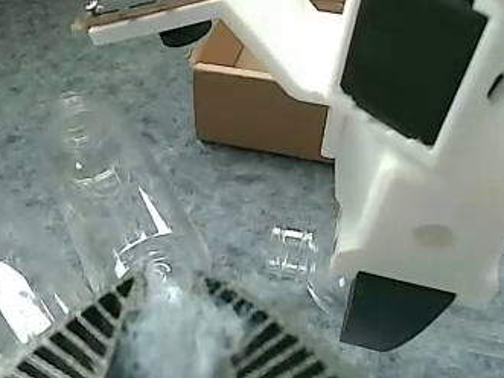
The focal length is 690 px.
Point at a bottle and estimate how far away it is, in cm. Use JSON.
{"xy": [128, 221], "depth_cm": 28.1}
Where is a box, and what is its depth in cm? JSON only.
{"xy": [242, 110], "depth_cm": 29.6}
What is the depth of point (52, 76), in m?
0.360
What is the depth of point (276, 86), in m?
0.282
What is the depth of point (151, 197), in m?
0.292
